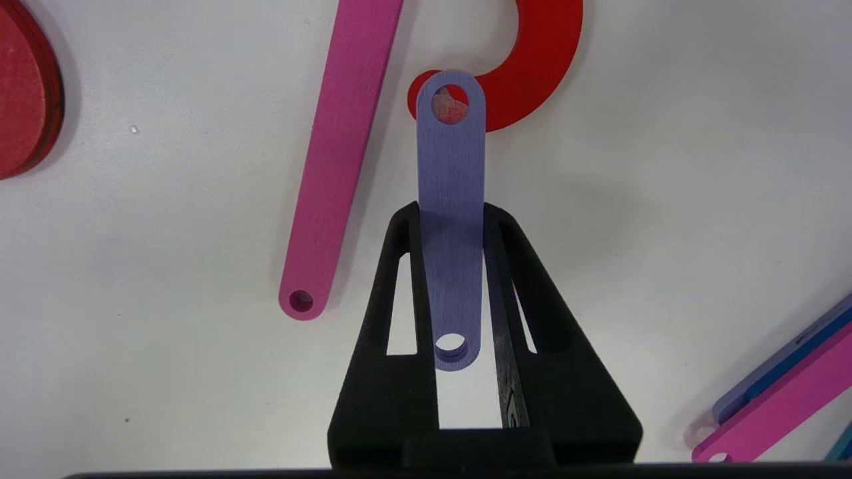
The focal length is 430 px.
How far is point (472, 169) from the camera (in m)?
0.112
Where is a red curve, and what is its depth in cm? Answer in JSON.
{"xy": [539, 74], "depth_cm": 13.5}
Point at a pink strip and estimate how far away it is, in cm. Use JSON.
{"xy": [343, 153], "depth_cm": 14.6}
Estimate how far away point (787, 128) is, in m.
0.144
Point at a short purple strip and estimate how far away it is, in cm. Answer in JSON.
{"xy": [450, 167], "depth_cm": 11.2}
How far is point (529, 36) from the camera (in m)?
0.132
